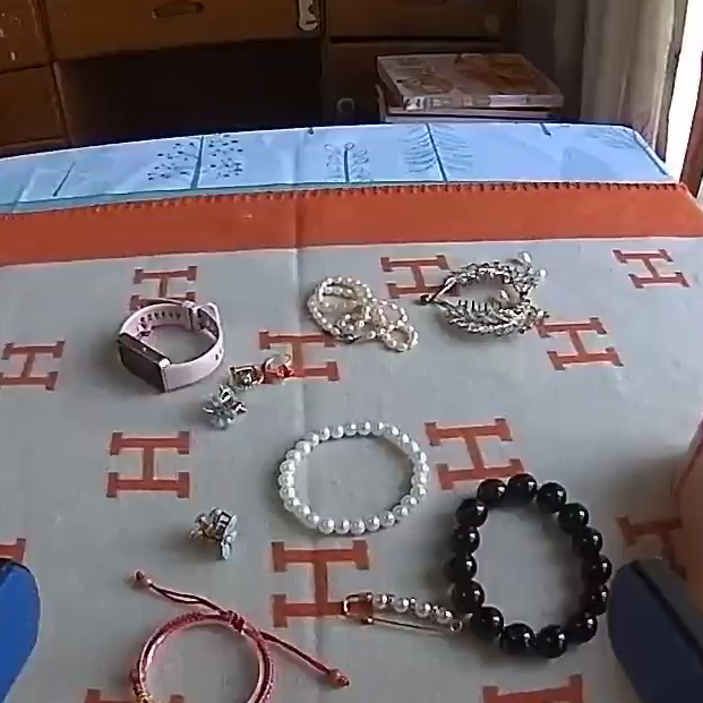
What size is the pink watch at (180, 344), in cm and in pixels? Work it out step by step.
Real span ≈ 6.6 cm
Edges: (118, 352), (222, 339)
Apparent span = √((222 - 118)² + (352 - 339)²) = 105 px
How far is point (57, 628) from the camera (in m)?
0.298
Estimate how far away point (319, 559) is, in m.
0.325
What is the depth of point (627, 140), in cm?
62.6
